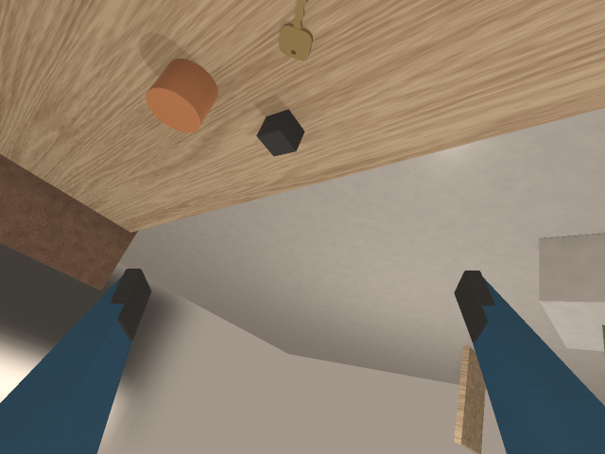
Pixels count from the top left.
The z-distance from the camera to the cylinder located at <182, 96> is 308 millimetres.
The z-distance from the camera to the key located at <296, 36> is 268 millimetres.
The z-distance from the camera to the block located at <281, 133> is 326 millimetres.
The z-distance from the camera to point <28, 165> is 651 millimetres.
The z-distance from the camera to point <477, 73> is 252 millimetres.
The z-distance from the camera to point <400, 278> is 2309 millimetres.
